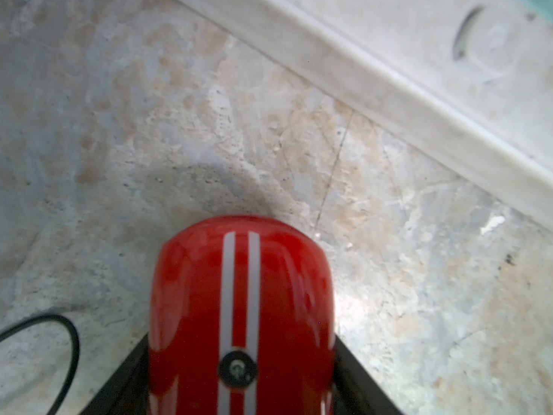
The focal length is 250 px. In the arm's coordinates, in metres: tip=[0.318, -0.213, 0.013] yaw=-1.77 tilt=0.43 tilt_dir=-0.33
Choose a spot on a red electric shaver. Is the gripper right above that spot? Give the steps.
Red electric shaver: at (242, 295)
Going straight down, the gripper lands at: (239, 336)
Offset right in the image ≈ -0.001 m
Offset up in the image ≈ 0.027 m
Image right, in the arm's axes = (cos(yaw), sin(yaw)) = (cos(-1.77), sin(-1.77)) = (-0.198, -0.980)
Image up, in the arm's axes = (-sin(yaw), cos(yaw)) = (0.980, -0.198)
Move = offset right * image right + offset up * image up = -0.001 * (-0.198, -0.980) + 0.027 * (0.980, -0.198) = (0.027, -0.004) m
Goal = tip + move = (0.318, -0.213) + (0.027, -0.004) = (0.345, -0.217) m
Length of the move = sqrt(0.027^2 + (-0.004)^2) = 0.027 m
Lined up (within 0.02 m)? 0.027 >= 0.02, so no
